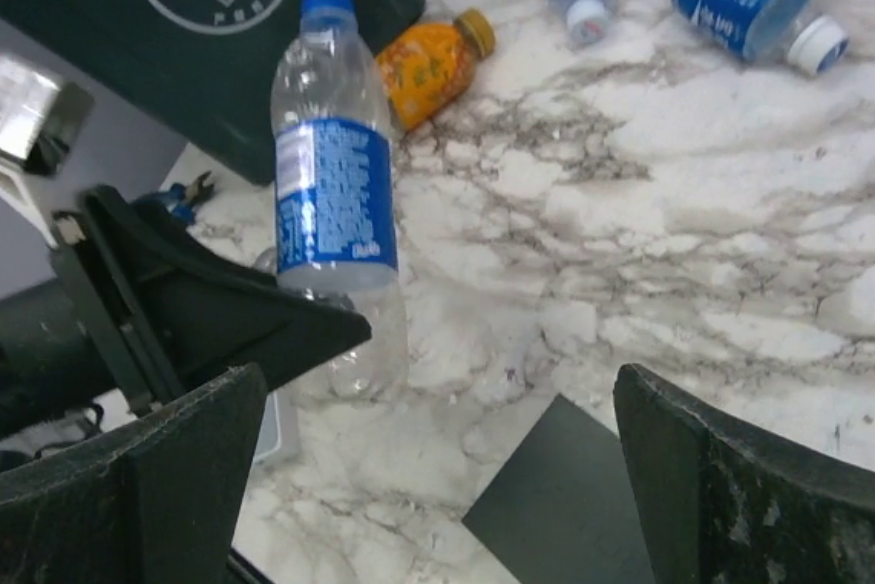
| the bottle near [330, 109] vs the white cap near [817, 48] closer to fingers | bottle |
